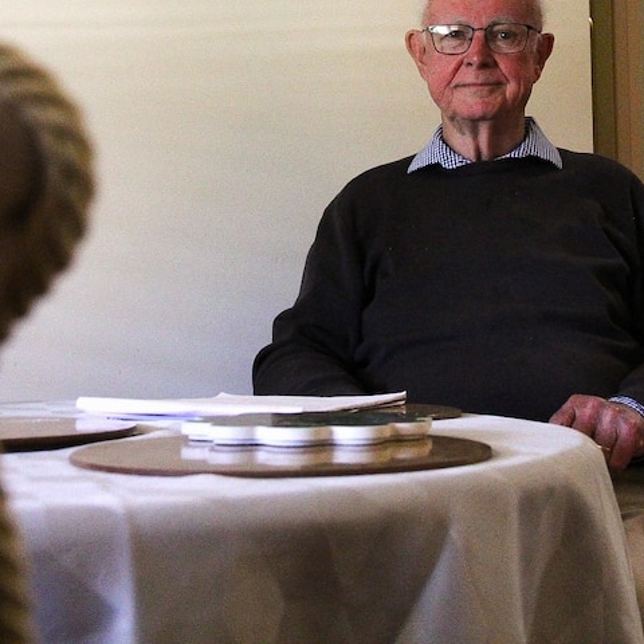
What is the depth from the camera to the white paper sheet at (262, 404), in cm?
122.6
